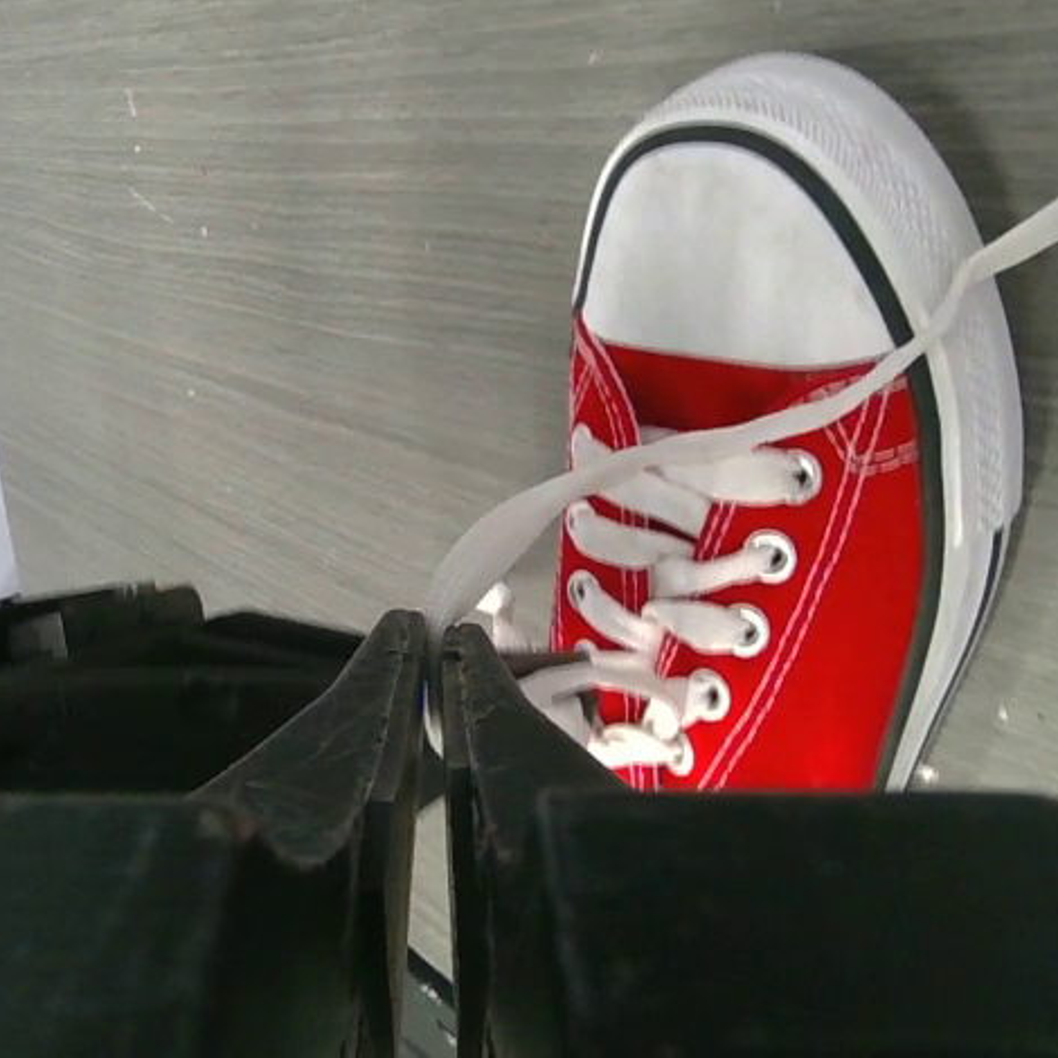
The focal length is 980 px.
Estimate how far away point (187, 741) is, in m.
0.145
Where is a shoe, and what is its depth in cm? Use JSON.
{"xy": [784, 496], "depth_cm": 18.1}
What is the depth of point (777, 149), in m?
0.164
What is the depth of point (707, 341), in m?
0.185
